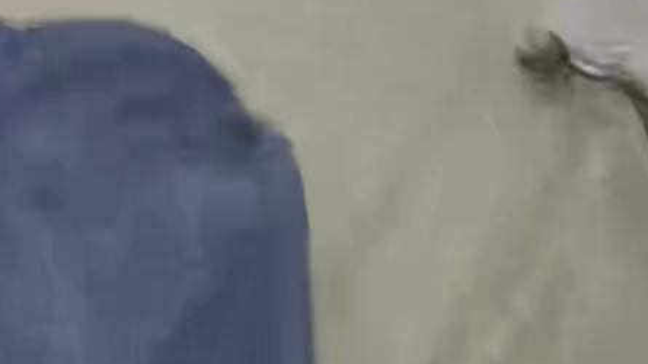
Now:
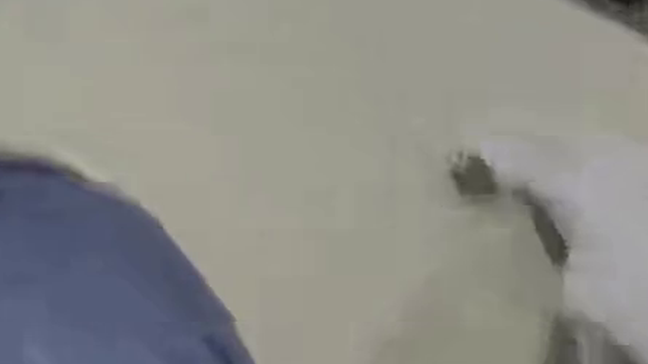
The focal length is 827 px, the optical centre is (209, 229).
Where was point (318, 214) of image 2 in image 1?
[355, 145]
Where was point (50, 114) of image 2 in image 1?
hidden
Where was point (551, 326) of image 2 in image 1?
out of view
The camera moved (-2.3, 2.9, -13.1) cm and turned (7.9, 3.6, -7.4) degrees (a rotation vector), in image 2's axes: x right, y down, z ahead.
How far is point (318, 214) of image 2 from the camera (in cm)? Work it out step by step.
Same point in image 1: (355, 145)
Lens distortion: small
With the camera's turn undone = (355, 145) rotated by (-7.9, -3.6, 7.4) degrees = (304, 275)
Shift in y = 275 − 214 = 61 px
Pixels from centre = 275 − 229 = 46 px
Depth = (focal length × move down − pixels from centre × move ahead) / shift = (827 × 2.9 − 46 × (-13.1)) / 61 = (2398.3 − (-602.6)) / 61 = 3000.9 / 61 = 49.2 cm
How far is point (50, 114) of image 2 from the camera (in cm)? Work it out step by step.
Same point in image 1: hidden, so can't triangulate
Depth ≈ 63.6 cm
